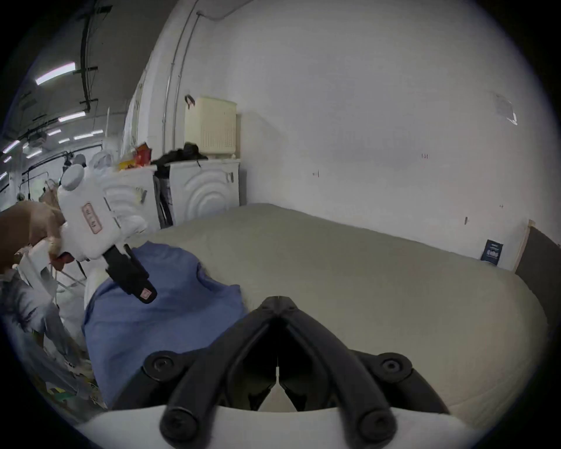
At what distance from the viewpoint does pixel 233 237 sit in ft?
2.223

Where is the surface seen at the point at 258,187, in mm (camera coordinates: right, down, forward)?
(-181, -308, 1325)

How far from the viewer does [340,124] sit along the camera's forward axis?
82.6 cm

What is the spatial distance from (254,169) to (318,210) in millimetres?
622

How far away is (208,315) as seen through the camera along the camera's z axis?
30.6 cm

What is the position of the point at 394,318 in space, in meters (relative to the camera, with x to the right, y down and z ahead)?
(0.266, 0.219, 0.287)

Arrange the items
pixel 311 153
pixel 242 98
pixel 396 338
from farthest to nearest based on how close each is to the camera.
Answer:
pixel 242 98
pixel 311 153
pixel 396 338

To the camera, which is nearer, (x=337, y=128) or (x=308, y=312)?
(x=308, y=312)

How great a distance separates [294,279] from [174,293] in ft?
1.077

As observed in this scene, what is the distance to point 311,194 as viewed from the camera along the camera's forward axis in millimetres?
1075

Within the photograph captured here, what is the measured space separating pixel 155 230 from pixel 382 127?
1.401 meters

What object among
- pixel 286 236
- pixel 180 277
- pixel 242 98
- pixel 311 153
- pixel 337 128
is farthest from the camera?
pixel 242 98

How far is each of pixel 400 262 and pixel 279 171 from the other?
3.155ft

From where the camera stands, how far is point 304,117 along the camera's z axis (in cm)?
93.7

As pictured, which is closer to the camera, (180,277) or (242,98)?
(180,277)

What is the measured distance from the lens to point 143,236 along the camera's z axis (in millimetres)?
631

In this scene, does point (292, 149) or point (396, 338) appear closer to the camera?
point (396, 338)

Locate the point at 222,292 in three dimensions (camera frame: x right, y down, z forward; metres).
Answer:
(-0.143, 0.165, 0.369)

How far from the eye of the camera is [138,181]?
2.101 ft

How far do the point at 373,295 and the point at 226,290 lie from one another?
0.382 meters

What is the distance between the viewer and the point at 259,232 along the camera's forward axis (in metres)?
0.737

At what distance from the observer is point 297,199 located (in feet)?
3.755

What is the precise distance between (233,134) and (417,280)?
4.842 ft
